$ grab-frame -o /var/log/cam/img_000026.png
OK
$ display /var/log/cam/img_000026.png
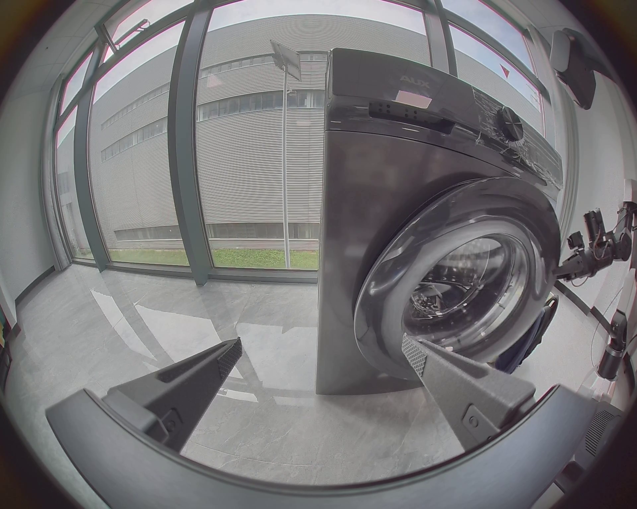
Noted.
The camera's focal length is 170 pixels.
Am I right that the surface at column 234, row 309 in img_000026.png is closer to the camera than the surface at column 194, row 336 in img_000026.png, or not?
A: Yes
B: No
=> B
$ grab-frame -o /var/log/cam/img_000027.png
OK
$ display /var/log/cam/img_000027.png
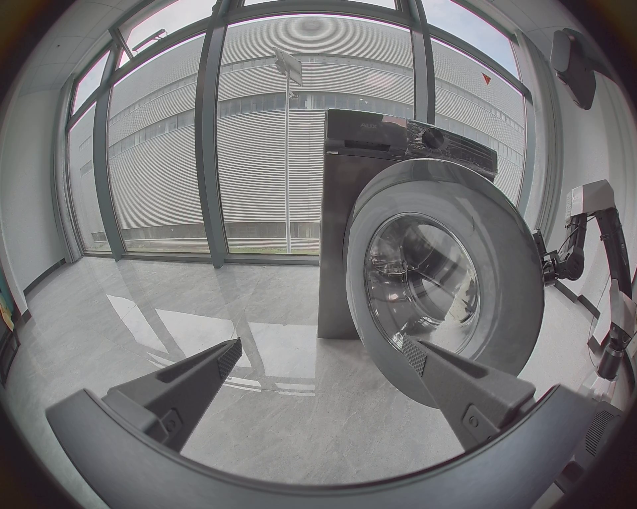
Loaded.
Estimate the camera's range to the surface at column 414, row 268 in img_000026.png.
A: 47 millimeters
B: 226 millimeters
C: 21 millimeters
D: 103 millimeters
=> B
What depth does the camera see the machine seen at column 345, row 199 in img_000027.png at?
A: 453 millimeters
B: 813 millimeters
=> A
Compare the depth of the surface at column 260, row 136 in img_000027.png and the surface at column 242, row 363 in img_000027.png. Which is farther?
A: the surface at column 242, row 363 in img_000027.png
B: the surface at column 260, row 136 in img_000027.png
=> B
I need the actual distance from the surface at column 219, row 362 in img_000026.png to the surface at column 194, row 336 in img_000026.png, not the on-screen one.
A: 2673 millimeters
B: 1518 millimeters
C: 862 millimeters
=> C
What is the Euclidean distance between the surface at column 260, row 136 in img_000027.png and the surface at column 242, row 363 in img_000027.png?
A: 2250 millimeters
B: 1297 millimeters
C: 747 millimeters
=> B
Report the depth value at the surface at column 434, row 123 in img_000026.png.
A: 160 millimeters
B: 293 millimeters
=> A
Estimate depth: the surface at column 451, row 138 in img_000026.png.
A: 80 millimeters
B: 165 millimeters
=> B
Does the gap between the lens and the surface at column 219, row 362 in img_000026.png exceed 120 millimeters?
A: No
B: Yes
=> A
